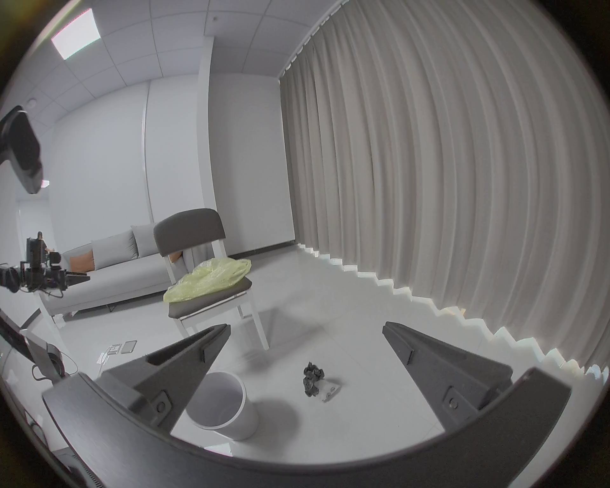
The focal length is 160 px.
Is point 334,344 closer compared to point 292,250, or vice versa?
point 334,344

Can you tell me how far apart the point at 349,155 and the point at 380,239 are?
0.822 meters

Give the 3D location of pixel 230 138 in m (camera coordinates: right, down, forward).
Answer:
(-1.043, -1.486, 1.947)

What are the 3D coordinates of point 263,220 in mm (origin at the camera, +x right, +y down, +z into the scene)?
(-611, -355, 2402)

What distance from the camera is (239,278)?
2.231 ft

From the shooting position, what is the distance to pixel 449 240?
2.543ft

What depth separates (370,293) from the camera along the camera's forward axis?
1238 mm

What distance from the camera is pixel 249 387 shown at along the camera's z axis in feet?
1.956

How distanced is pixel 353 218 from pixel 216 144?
6.685 feet

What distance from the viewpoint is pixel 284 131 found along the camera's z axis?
223.6 centimetres

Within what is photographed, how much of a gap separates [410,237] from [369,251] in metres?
0.441

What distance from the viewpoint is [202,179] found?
4.392 ft

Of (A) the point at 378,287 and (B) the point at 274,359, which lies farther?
(A) the point at 378,287

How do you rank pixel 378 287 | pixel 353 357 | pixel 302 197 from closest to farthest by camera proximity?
pixel 353 357
pixel 378 287
pixel 302 197

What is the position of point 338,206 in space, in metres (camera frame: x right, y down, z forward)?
(0.358, -0.400, 1.701)

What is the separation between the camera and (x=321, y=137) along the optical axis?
1570 mm

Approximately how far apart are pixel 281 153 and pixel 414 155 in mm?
1986

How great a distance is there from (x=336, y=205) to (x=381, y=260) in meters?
0.757

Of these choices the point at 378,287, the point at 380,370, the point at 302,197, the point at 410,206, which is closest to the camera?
the point at 380,370

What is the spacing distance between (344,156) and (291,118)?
1.281 metres

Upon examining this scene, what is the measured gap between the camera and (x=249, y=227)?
7.646 feet

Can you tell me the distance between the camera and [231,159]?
2.025m
